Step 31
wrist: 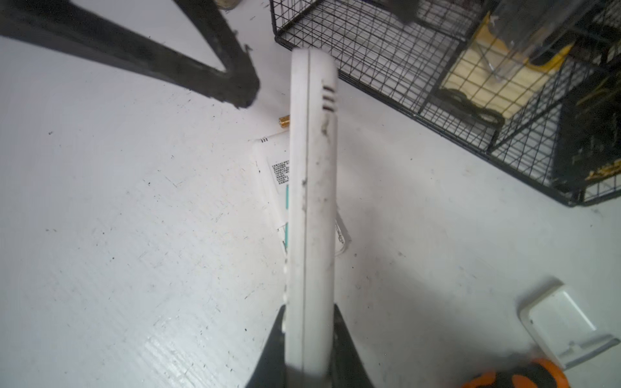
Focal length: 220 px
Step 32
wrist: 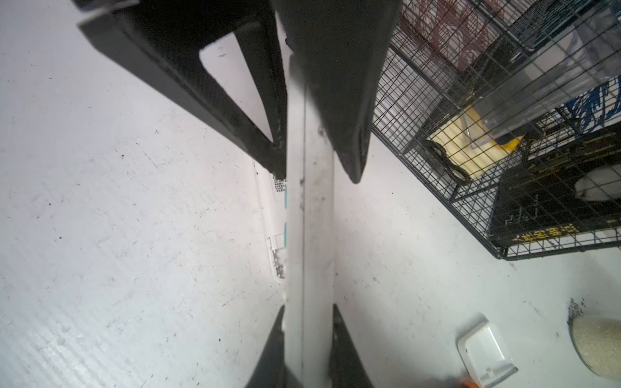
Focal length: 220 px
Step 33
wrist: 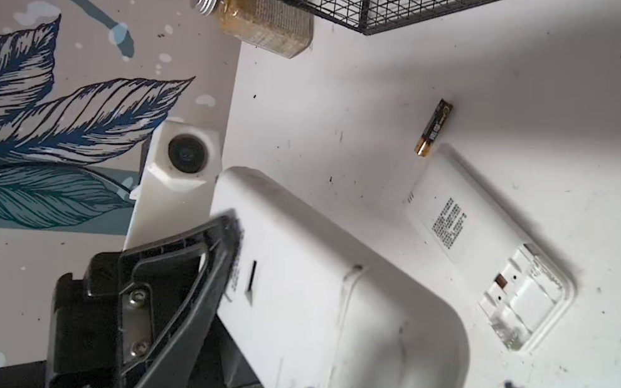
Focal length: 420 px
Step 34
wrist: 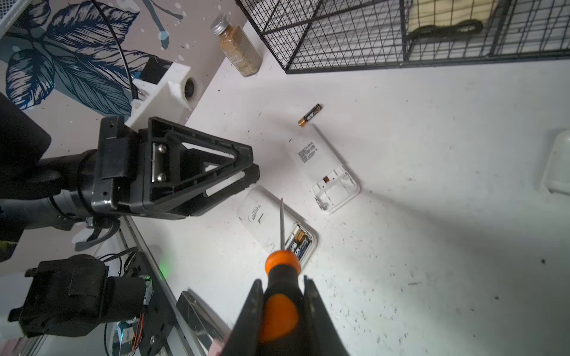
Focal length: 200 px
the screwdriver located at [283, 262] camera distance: 0.101 m
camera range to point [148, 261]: 0.409 m
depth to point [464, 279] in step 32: 0.253 m
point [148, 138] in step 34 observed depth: 0.145 m
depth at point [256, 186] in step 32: 0.211 m
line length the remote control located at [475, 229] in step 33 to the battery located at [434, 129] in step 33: 0.084 m
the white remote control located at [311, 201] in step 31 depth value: 0.065 m
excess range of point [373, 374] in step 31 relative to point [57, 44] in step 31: 0.103 m
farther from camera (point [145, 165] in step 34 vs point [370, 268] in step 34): point [370, 268] in step 34
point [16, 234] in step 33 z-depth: 0.615 m
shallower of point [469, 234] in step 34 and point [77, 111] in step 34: point [469, 234] in step 34
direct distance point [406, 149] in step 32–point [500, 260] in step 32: 0.182 m
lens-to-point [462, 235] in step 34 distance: 0.176 m
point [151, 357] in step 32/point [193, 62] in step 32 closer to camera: point [193, 62] in step 32
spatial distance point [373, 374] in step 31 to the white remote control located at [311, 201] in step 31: 0.166 m
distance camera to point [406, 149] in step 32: 0.295 m
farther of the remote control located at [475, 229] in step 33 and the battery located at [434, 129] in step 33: the battery
